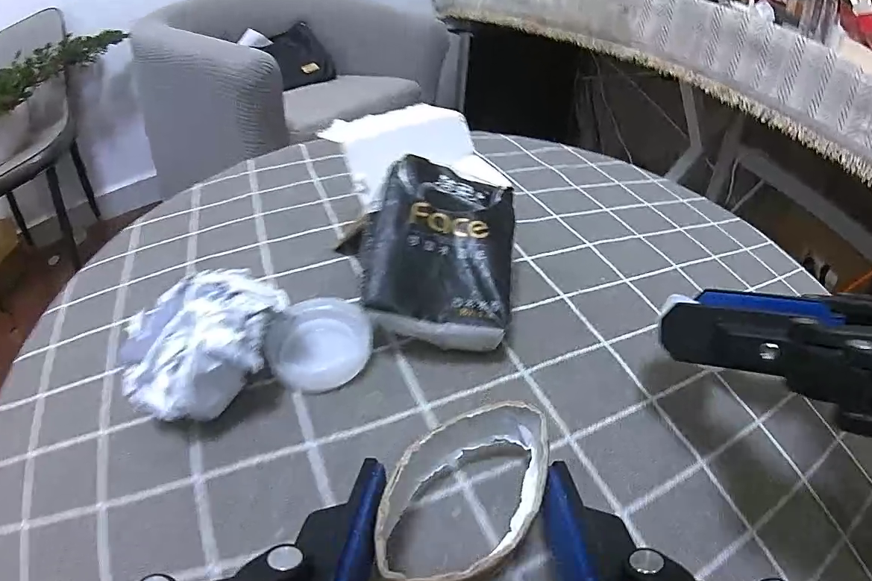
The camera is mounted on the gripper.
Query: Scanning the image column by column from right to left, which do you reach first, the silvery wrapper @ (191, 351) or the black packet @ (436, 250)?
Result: the black packet
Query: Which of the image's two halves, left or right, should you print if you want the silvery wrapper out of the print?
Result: right
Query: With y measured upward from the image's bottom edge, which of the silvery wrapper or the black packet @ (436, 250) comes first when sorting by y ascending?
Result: the silvery wrapper
